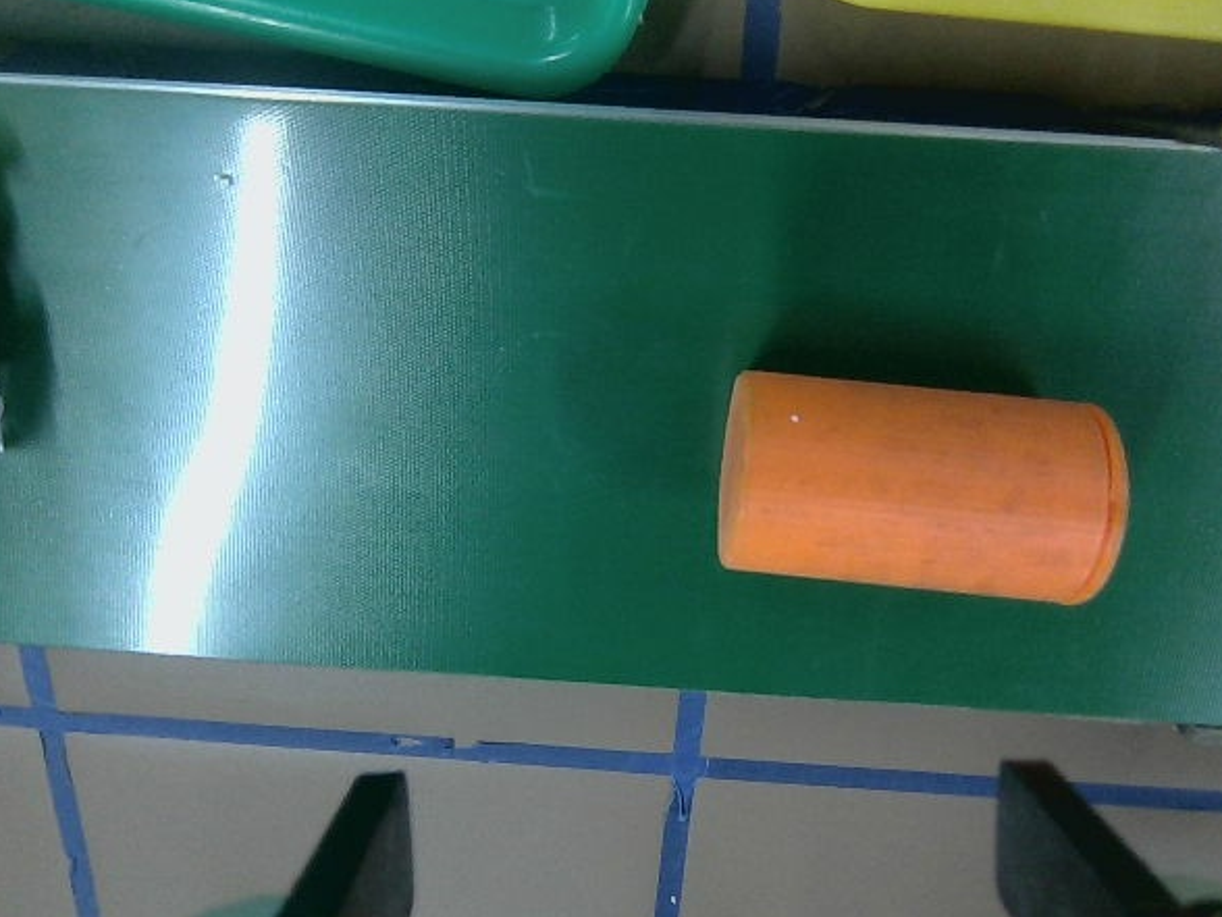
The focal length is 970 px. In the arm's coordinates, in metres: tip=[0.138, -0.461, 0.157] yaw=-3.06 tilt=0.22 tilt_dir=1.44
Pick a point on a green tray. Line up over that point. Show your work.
Green tray: pixel (526, 17)
Spot straight below the gripper: (688, 546)
Gap right in the image ≈ -0.041 m
Gap up in the image ≈ 0.131 m
Image right, in the arm's axes = (cos(yaw), sin(yaw)) = (cos(-3.06), sin(-3.06)) = (-0.997, -0.082)
Image up, in the arm's axes = (-sin(yaw), cos(yaw)) = (0.082, -0.997)
Move = gap right · image right + gap up · image up = -0.041 · (-0.997, -0.082) + 0.131 · (0.082, -0.997) = (0.052, -0.127) m
Target = tip + move = (0.138, -0.461) + (0.052, -0.127) = (0.190, -0.588) m
Distance to move = √(0.052² + (-0.127)²) = 0.137 m
Lined up already (within 0.02 m)? 0.137 ≥ 0.02, so no
